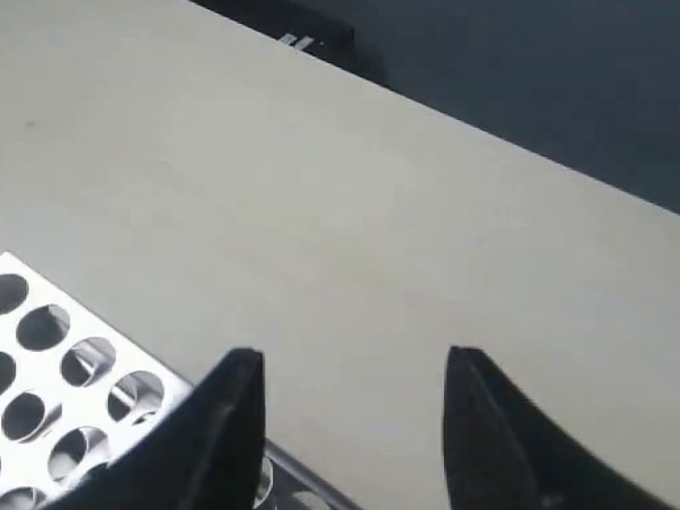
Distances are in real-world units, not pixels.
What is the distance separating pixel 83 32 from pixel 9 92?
0.308ft

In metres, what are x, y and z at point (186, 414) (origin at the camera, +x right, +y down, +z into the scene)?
(-0.021, 0.022, 0.092)

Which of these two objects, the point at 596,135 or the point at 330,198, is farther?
the point at 596,135

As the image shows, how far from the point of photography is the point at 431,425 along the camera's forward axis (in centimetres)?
34.3

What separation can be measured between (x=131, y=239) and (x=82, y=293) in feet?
0.15

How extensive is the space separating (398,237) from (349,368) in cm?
10.1

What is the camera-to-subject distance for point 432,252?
0.42 metres

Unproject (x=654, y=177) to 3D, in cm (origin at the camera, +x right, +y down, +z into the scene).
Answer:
(35.0, -8.7, 71.5)

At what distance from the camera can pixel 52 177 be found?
455mm

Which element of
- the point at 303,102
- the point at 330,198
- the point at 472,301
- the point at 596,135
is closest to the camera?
the point at 472,301

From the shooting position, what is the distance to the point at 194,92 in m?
0.52

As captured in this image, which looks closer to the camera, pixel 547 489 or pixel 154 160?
pixel 547 489

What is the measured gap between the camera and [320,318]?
0.38 metres

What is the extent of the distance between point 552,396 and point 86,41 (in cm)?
47.0

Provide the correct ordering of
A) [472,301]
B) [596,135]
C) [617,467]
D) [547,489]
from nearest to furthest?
[547,489]
[617,467]
[472,301]
[596,135]

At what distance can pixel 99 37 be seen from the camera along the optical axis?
0.56 m

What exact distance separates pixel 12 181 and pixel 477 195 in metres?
0.32

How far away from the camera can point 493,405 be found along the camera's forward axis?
0.309ft

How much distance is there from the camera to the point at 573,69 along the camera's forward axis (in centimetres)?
70.1

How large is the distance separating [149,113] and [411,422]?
31.0cm

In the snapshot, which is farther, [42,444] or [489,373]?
[42,444]

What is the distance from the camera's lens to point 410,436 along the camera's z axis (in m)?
0.34

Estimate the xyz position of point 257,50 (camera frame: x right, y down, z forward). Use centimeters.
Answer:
(-7.1, -17.7, 55.7)
